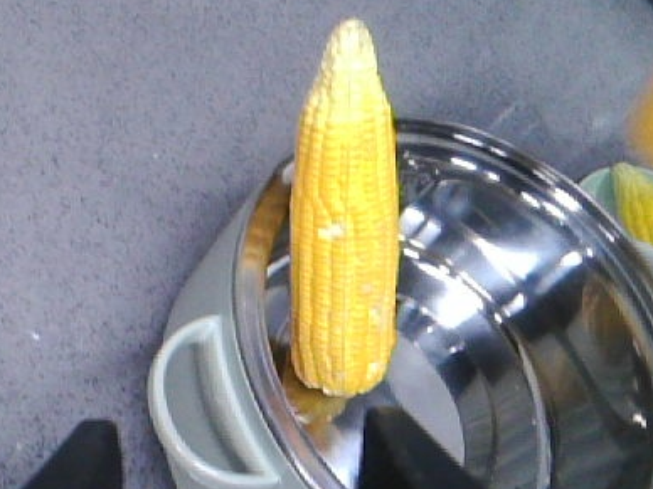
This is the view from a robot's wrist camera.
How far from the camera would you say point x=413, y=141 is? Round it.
43 cm

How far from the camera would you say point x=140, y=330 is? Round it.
46 cm

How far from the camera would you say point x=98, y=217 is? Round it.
49 cm

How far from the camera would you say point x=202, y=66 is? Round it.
59 cm

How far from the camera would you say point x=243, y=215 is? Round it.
36 cm

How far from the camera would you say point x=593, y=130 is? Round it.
73 cm

